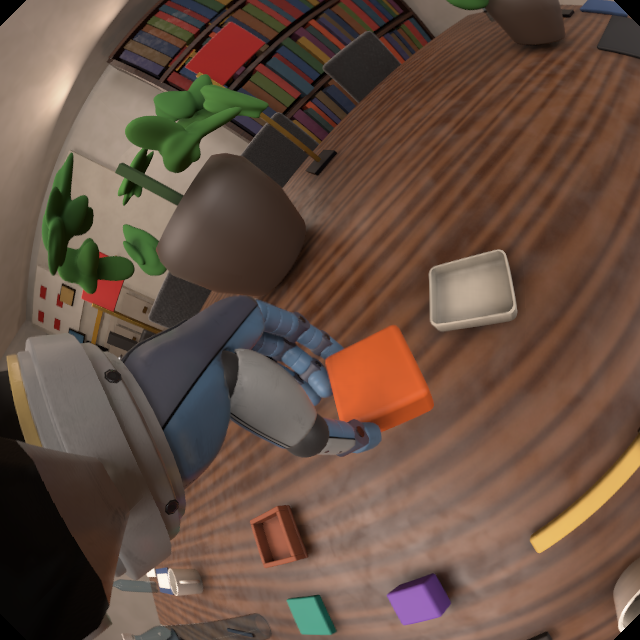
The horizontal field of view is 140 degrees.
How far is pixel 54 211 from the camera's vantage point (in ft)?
0.683

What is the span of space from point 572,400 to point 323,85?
11.282ft

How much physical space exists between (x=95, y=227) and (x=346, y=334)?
3.653m

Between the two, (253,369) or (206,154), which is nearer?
(253,369)

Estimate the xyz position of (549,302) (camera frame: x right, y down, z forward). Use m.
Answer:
(0.238, -0.018, 0.198)

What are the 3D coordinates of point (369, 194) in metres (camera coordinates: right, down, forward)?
(0.103, -0.261, 0.495)

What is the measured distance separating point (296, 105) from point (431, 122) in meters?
2.576

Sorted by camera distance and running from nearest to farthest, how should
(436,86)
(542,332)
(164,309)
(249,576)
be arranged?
(542,332) < (249,576) < (436,86) < (164,309)

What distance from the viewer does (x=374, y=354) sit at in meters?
0.144

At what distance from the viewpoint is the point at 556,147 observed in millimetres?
209

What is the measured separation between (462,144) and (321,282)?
0.385 meters

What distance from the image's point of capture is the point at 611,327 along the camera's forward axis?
0.449ft

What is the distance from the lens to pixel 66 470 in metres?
0.011

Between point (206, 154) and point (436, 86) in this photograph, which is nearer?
point (436, 86)

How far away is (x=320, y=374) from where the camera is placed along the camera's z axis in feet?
0.514

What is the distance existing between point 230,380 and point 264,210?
45.7cm

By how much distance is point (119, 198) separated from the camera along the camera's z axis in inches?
89.18

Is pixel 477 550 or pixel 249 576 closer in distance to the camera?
pixel 477 550

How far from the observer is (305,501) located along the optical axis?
0.327 metres

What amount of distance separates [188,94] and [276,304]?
0.517 meters

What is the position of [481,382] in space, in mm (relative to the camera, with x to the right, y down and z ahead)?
(167, 65, 231)

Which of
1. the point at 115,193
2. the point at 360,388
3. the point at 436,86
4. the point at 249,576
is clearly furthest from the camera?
the point at 115,193

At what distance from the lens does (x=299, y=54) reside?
174.0 centimetres
